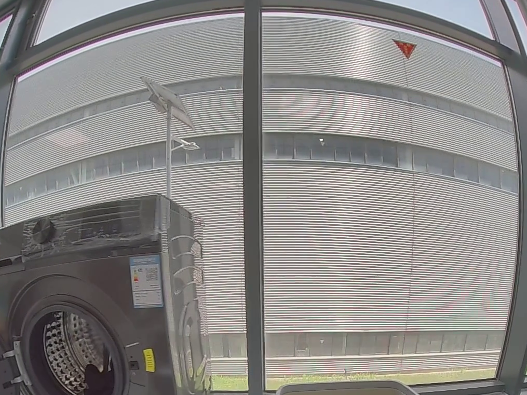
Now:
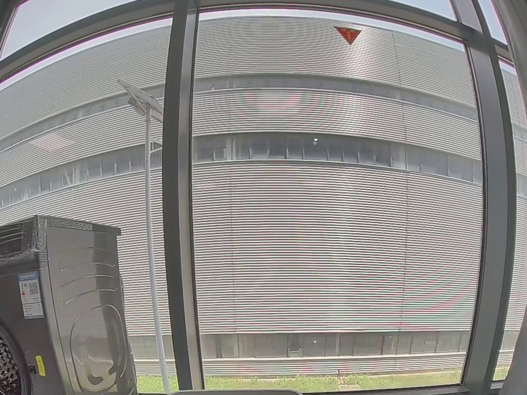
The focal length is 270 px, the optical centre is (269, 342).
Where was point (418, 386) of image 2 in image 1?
[460, 380]
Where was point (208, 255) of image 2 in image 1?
[280, 252]
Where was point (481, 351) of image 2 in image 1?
[516, 348]
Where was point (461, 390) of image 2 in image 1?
[497, 384]
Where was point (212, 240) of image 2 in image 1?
[284, 238]
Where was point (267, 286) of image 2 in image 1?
[335, 284]
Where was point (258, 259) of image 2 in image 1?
[328, 258]
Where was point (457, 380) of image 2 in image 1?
[493, 374]
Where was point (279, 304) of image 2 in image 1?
[345, 302]
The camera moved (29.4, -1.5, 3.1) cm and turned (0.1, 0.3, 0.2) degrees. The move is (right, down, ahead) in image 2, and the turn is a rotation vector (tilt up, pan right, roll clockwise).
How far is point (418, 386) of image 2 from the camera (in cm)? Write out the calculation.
Match in image 1: (460, 380)
Lens distortion: too large to triangulate
Depth by eye: about 132.7 cm
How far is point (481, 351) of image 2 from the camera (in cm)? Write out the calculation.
Match in image 1: (516, 348)
Lens distortion: too large to triangulate
Depth by eye: about 117.9 cm
